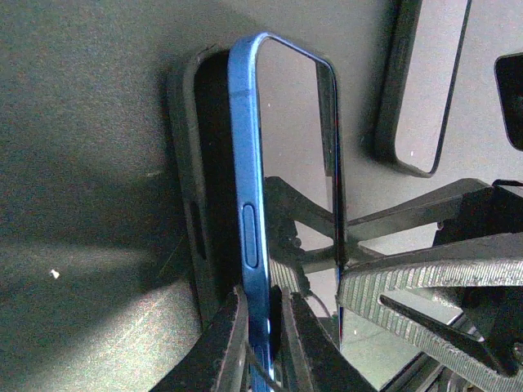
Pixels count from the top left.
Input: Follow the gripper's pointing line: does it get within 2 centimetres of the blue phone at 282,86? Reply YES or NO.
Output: NO
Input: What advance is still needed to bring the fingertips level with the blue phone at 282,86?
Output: 0.04 metres
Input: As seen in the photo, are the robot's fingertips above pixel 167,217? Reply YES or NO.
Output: NO
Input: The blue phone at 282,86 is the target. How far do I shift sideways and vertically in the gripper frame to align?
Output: right by 0.01 metres, up by 0.06 metres
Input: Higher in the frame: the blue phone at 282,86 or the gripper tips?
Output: the blue phone at 282,86
